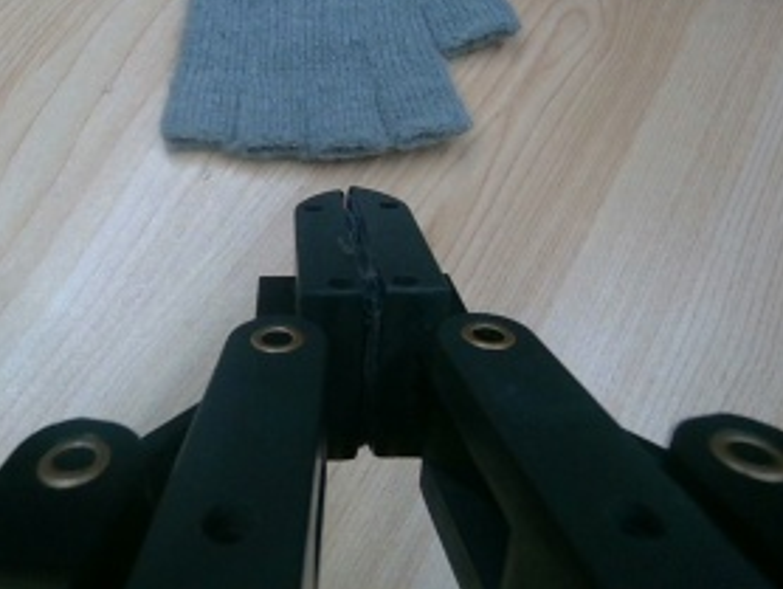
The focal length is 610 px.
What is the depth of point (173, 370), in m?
0.161
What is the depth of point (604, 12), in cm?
21.4
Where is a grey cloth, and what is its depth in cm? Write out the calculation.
Pixel: (336, 4)
Endpoints: (184, 38), (499, 38)
Size in the image = 499 − 184 = 315 px
Physical size ≈ 10.6 cm
Depth = focal length × physical size ÷ size in the image = 610 × 10.6 ÷ 315 = 20.5 cm
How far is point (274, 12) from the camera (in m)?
0.201
